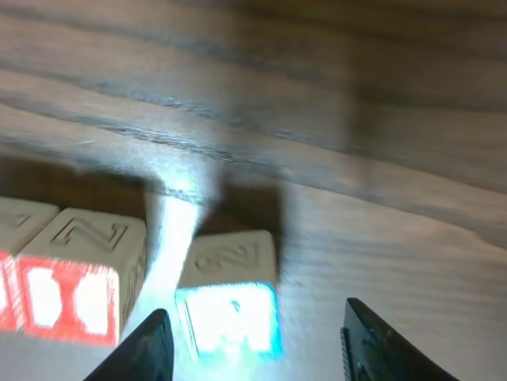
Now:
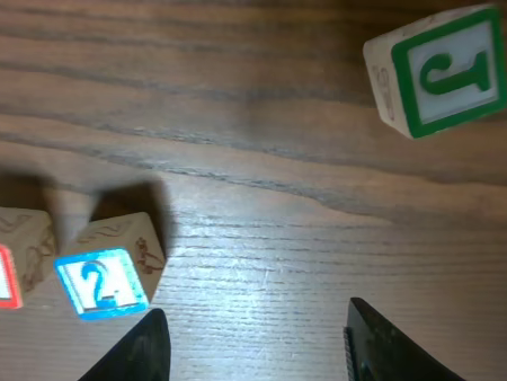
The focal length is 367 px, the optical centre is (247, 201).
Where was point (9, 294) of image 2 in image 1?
[105, 329]
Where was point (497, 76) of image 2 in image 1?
out of view
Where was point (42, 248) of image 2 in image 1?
[138, 266]
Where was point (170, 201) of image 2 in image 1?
[299, 220]
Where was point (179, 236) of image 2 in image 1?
[299, 261]
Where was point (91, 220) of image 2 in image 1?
[198, 234]
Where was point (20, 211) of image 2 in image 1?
[112, 218]
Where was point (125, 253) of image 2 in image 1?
[268, 290]
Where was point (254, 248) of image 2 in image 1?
[388, 282]
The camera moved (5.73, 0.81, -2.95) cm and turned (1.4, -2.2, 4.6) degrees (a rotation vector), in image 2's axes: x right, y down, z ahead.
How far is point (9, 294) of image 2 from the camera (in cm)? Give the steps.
Match in image 1: (105, 329)
Lens distortion: small
Corrected for the turn = (105, 329) rotated by (-1.4, 2.2, -4.6) degrees = (131, 348)
Shift in x = 131 - 9 = 122 px
Pixels from centre = 131 - 247 = -116 px
Depth = (focal length * move right - pixels from centre * move ahead) / shift = (367 * 5.73 - (-116) * (-2.95)) / 122 = (2102.91 - 342.2) / 122 = 1760.71 / 122 = 14.4 cm
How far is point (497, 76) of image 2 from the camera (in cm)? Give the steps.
Match in image 1: out of view, so can't triangulate
Depth by eye ≈ 10.6 cm
